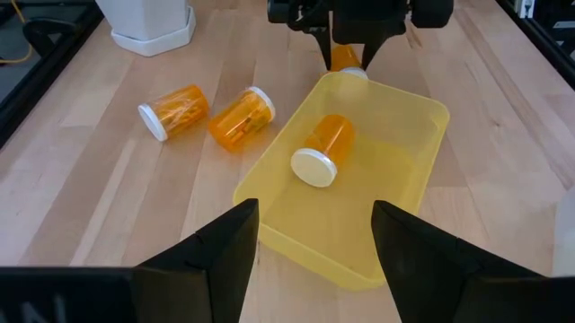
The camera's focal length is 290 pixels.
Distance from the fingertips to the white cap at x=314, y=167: 0.169m.
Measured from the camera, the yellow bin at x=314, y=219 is 0.277m away.
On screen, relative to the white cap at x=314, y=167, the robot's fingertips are lower.
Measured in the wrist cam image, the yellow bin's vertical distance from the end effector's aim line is 0.088m down.
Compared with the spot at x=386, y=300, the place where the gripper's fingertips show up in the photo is higher.
